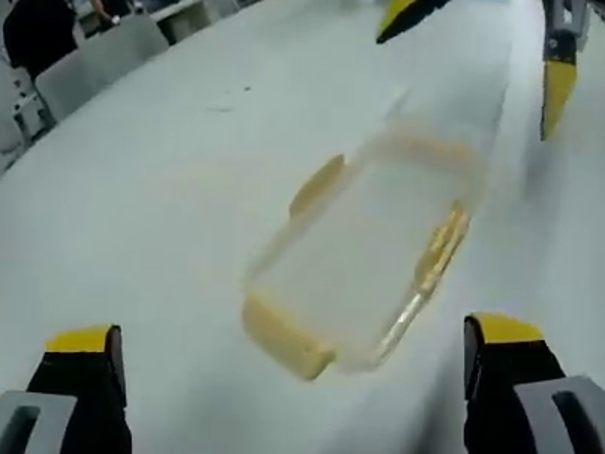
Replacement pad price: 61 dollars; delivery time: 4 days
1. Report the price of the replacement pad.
61 dollars
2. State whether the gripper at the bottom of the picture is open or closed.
Open
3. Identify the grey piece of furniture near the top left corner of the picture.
It looks like a grey chair.
4. Tell me the distance between the white round table seen at [178, 224] and the spot at [292, 337].
Roughly 15.5 cm
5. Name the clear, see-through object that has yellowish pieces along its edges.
A transparent container or lid
